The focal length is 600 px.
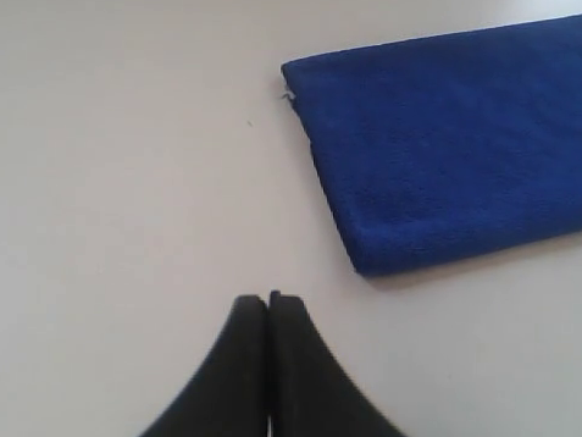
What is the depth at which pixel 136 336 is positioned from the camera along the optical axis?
1.119 ft

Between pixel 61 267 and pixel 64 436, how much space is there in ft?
0.319

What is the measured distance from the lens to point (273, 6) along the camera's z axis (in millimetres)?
513

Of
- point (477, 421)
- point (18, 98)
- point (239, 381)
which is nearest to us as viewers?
point (239, 381)

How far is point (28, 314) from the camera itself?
343 millimetres

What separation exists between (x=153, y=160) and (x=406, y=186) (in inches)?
6.81

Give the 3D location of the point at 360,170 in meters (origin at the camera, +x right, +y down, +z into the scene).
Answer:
(0.047, -0.033, 0.407)

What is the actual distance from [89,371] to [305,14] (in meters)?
0.339

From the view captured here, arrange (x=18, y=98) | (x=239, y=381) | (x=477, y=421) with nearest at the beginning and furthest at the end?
(x=239, y=381), (x=477, y=421), (x=18, y=98)

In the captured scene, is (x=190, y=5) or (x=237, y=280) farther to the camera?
(x=190, y=5)

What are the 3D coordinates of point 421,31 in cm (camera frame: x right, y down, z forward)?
(11.0, -15.9, 50.9)

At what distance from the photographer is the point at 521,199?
1.320 feet

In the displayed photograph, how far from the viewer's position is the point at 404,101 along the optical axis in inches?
17.54

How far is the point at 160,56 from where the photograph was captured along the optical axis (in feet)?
1.529

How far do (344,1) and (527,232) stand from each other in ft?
0.852

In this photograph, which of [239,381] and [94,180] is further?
[94,180]

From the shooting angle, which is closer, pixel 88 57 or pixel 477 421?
pixel 477 421

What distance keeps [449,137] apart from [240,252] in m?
0.173

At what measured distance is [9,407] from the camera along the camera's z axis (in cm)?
31.5

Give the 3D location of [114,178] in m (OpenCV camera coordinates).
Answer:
(-0.119, -0.027, 0.398)

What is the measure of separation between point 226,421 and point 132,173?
1.131 ft

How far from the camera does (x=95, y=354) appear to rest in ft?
1.095

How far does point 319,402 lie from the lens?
8.0cm
